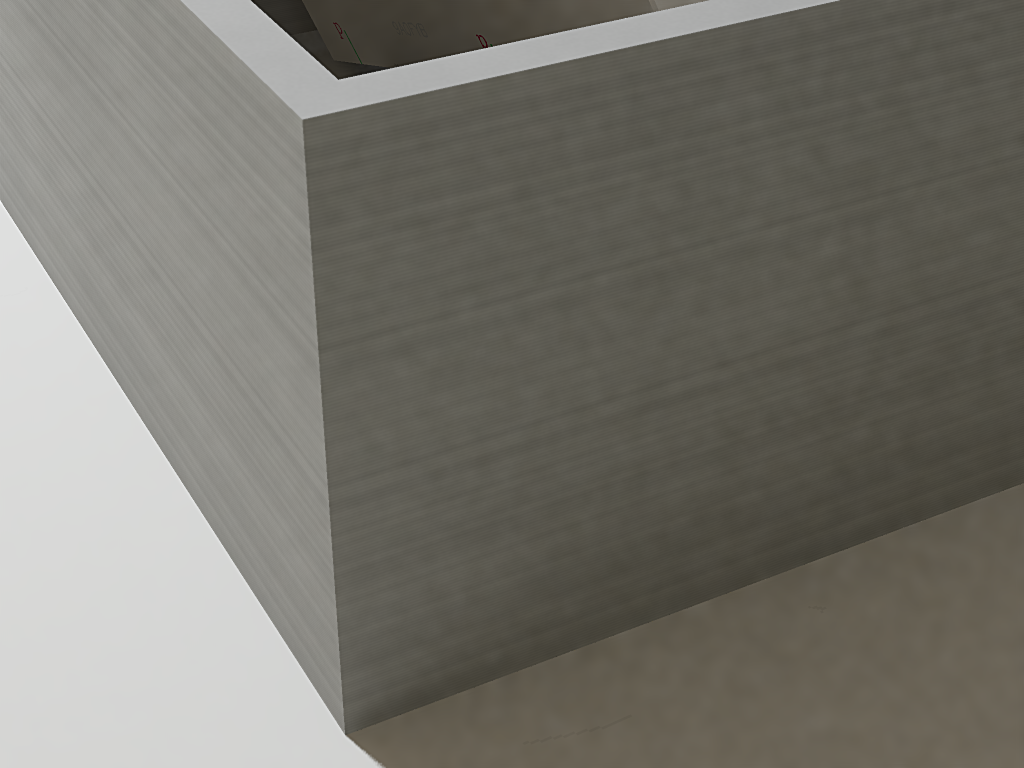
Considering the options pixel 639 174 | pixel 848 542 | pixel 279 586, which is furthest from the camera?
pixel 848 542

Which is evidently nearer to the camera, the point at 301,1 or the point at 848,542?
the point at 848,542

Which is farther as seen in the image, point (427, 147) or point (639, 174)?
point (639, 174)

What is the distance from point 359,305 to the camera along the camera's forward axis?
0.275 metres

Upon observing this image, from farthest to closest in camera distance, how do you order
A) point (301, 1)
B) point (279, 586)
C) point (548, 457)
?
1. point (301, 1)
2. point (279, 586)
3. point (548, 457)

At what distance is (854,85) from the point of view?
30.2 cm

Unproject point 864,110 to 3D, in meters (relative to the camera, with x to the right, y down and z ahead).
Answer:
(0.060, -0.046, 0.306)

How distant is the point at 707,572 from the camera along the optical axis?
1.137 feet

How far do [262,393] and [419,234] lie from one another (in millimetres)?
52

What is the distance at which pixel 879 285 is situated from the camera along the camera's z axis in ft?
1.081

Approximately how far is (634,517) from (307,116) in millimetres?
110

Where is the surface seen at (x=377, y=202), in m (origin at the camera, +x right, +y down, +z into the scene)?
(-0.020, -0.027, 0.267)

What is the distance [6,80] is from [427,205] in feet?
0.665

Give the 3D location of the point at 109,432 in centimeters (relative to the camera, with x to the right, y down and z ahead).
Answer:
(-8.9, 1.1, 39.8)

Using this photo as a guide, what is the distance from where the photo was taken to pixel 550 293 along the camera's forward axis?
0.292 meters

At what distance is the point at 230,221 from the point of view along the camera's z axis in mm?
299

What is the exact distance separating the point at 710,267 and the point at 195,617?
0.121 m

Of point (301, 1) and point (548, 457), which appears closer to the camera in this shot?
point (548, 457)

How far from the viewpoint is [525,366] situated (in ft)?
0.975

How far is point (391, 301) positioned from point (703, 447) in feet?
0.255

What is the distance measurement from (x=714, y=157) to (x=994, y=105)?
0.197ft

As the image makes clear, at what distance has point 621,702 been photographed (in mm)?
327

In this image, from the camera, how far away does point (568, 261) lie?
0.290m
